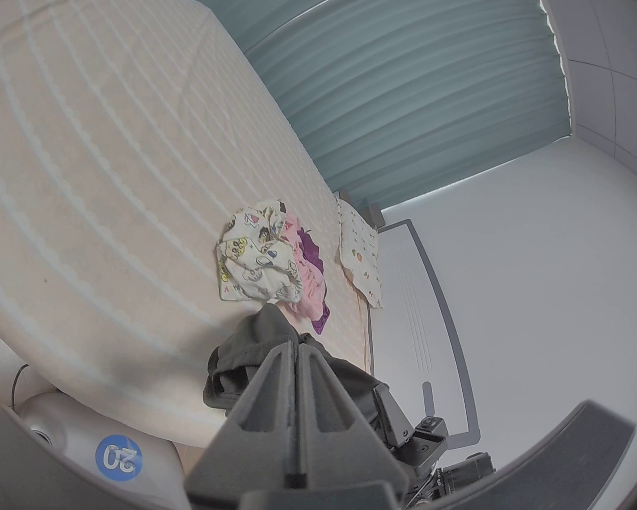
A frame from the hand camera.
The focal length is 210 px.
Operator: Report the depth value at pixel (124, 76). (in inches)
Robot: Approximately 9.0 inches.
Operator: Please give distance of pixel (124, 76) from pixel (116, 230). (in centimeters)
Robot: approx 34.9 centimeters
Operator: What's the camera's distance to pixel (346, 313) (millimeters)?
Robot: 944 millimeters from the camera.
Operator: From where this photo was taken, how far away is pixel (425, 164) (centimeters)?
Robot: The camera is 162.8 centimeters from pixel (425, 164).
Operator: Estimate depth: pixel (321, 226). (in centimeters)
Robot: I'd say 100.5 centimeters.
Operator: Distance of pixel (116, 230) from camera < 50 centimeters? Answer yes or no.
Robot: yes
